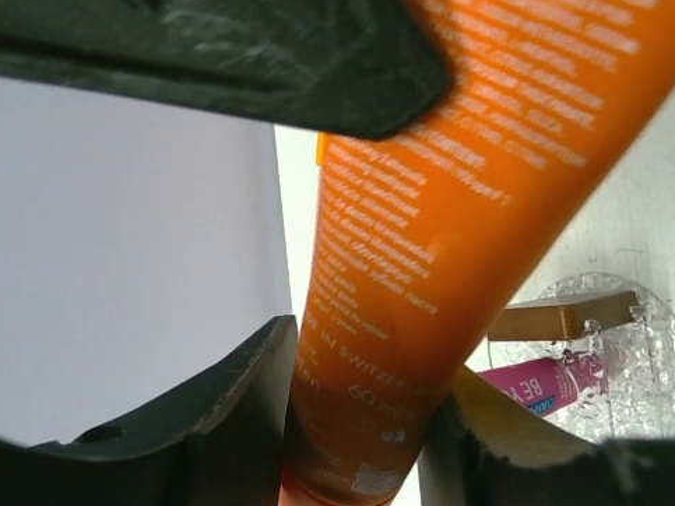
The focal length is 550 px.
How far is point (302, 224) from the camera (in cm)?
62.4
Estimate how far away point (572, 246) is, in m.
0.369
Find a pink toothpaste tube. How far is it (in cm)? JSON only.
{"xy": [541, 382], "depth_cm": 29.6}
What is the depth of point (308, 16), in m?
0.062
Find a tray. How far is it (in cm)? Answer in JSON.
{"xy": [647, 361], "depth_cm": 33.2}
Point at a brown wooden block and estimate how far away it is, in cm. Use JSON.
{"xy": [569, 317], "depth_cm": 28.6}
